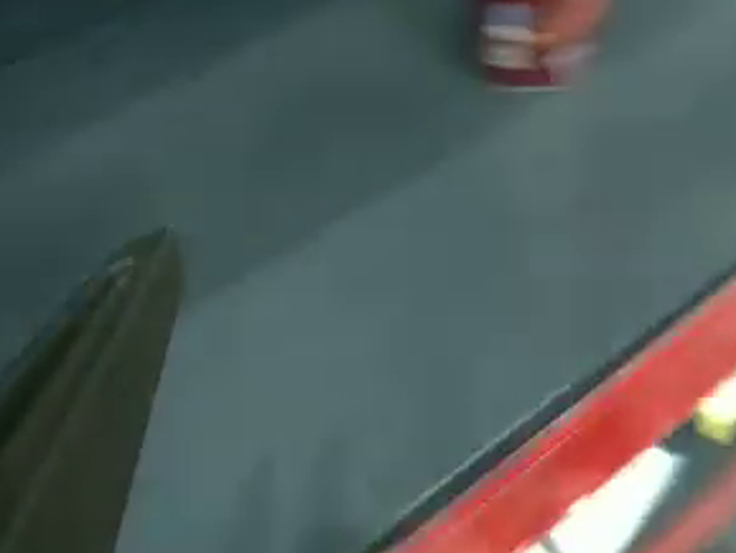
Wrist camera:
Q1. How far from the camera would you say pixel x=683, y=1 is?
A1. The distance from the camera to pixel x=683, y=1 is 18.5 in.

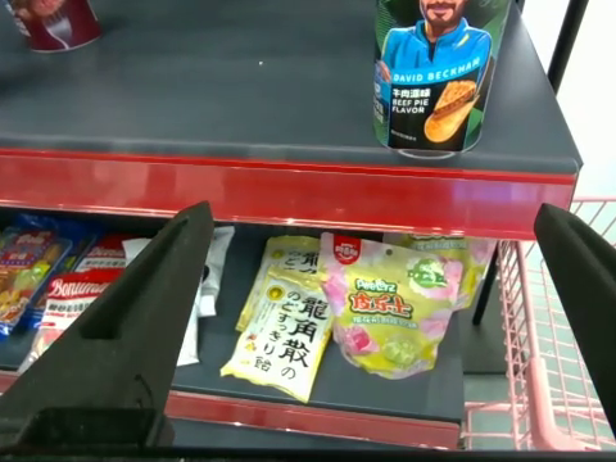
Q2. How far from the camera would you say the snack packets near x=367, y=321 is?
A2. The distance from the camera to the snack packets near x=367, y=321 is 20.6 in.

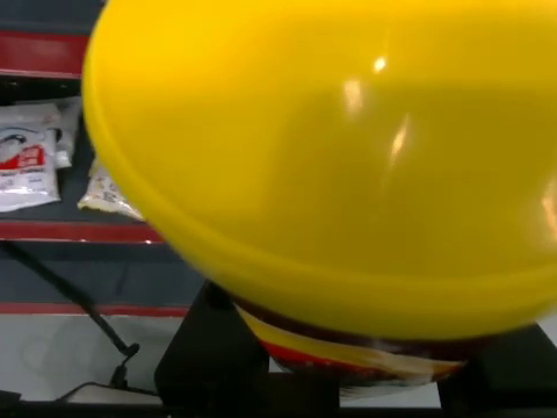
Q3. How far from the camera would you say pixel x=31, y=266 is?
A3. The distance from the camera to pixel x=31, y=266 is 44.4 in.

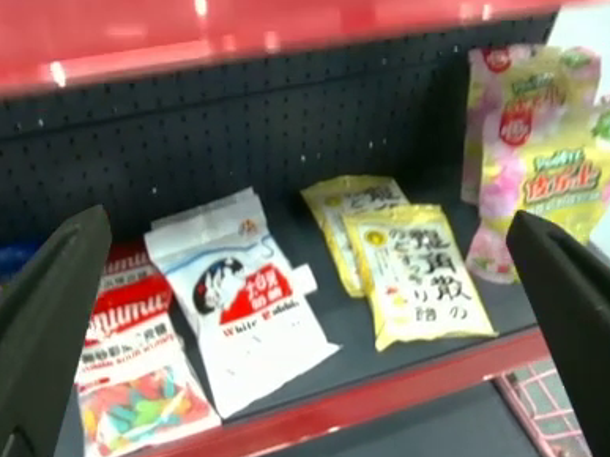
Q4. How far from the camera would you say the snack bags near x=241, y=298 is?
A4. The distance from the camera to the snack bags near x=241, y=298 is 21.1 in.

